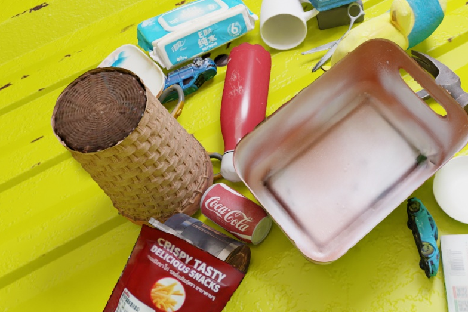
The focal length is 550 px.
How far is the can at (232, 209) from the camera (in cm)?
77.0
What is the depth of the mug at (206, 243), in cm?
71.3
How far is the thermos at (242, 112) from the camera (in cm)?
86.3
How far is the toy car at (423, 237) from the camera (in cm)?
71.3
